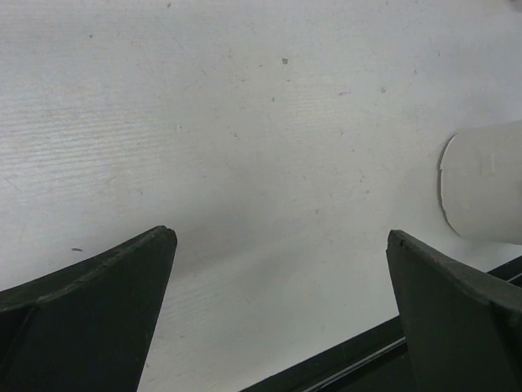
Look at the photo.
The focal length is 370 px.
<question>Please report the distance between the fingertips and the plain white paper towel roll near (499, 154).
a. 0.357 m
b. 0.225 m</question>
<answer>b. 0.225 m</answer>
